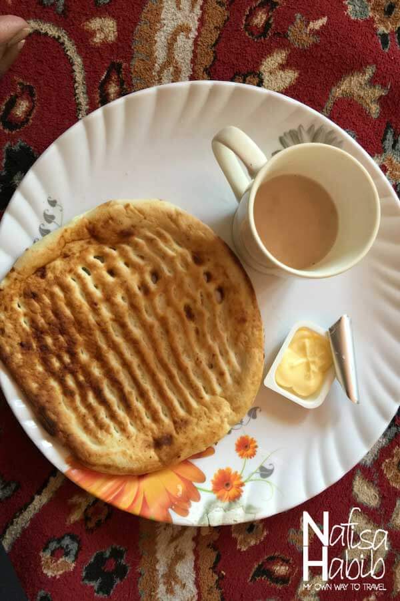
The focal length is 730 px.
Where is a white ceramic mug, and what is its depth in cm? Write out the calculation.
Pixel: (321, 171)
Opposite edges: (215, 155), (375, 237)
Span in pixels = sqrt((375 - 215)^2 + (237 - 155)^2) = 180 px
Physical span ≈ 10.8 cm
Distance = focal length * physical span / span in pixels = 730 * 10.8 / 180 = 43.8 cm
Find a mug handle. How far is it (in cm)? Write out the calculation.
Pixel: (230, 154)
Opposite edges: (228, 127), (239, 202)
Span in pixels = sqrt((239 - 228)^2 + (202 - 127)^2) = 76 px
Physical span ≈ 4.4 cm
Distance = focal length * physical span / span in pixels = 730 * 4.4 / 76 = 42.3 cm
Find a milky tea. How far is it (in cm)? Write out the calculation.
Pixel: (295, 220)
Opposite edges: (276, 176), (315, 263)
Span in pixels = sqrt((315 - 276)^2 + (263 - 176)^2) = 95 px
Physical span ≈ 6.0 cm
Distance = focal length * physical span / span in pixels = 730 * 6.0 / 95 = 46.1 cm
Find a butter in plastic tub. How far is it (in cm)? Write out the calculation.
Pixel: (303, 366)
Opposite edges: (297, 403), (310, 321)
Span in pixels = sqrt((310 - 297)^2 + (403 - 321)^2) = 83 px
Physical span ≈ 5.4 cm
Distance = focal length * physical span / span in pixels = 730 * 5.4 / 83 = 47.5 cm
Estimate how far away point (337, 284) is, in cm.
48.3
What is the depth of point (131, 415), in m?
0.459
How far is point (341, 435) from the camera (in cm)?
47.8
